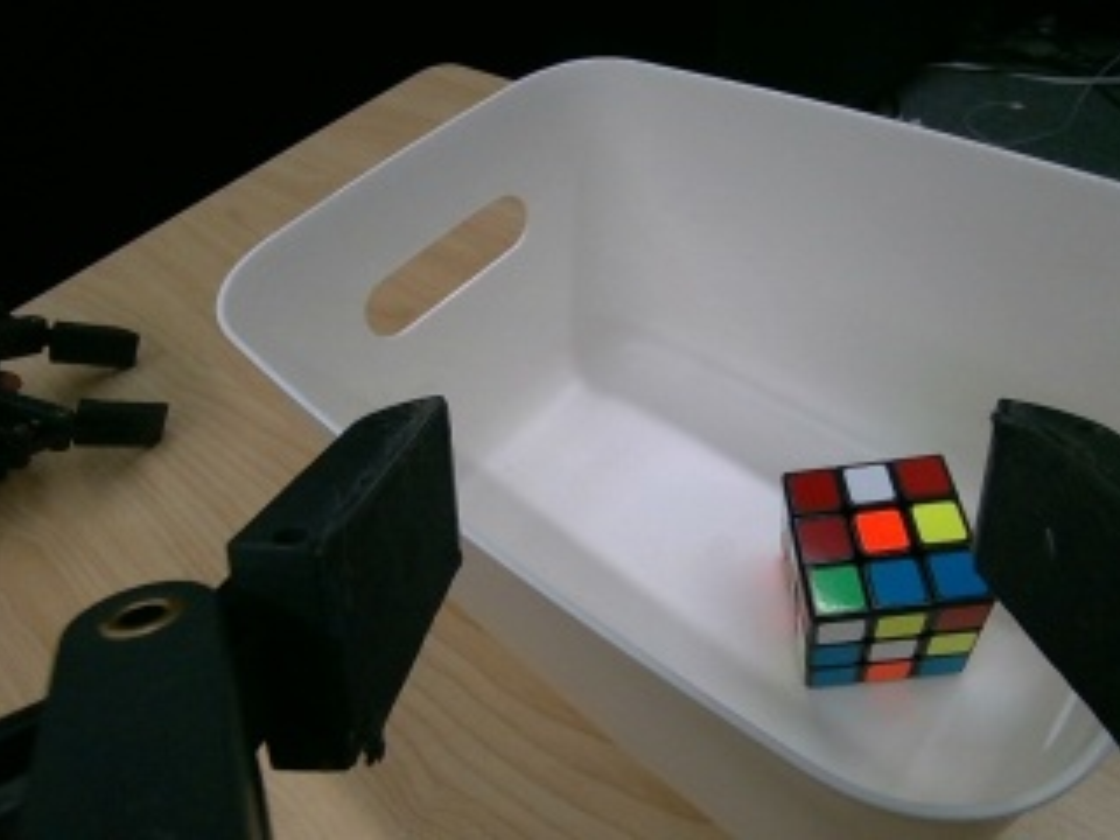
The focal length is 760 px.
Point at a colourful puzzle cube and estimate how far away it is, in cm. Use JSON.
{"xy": [894, 600], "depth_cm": 23.0}
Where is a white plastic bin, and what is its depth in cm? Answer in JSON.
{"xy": [796, 274], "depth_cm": 30.8}
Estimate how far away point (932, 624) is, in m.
0.236
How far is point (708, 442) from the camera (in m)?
0.349
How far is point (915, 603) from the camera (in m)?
0.229
